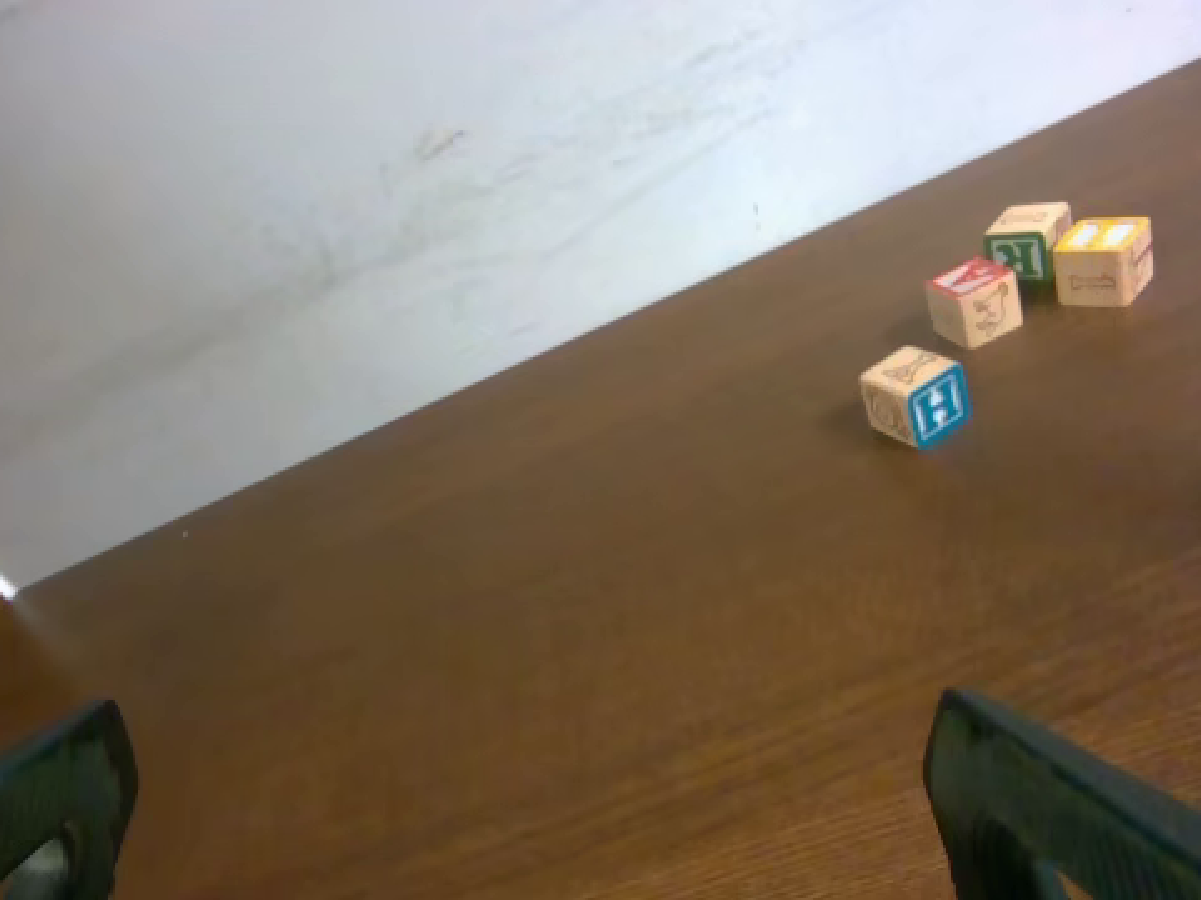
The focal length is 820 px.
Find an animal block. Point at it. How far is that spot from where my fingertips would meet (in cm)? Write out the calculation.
Where the fingertips would meet: pixel (528, 739), depth ≈ 9.5 cm
Animal block: pixel (1109, 248), depth ≈ 36.4 cm
Ahead = object depth - fingertip depth = 36.4 - 9.5 = 26.9 cm
Right of the fingertips ≈ 26.1 cm
Down from the fingertips ≈ -12.6 cm
Straight-line distance = √(ahead² + right² + down²) = √(26.9² + 26.1² + (-12.6)²) = 39.5 cm
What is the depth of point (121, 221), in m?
0.561
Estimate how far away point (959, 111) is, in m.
0.556
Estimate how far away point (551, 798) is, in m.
0.295
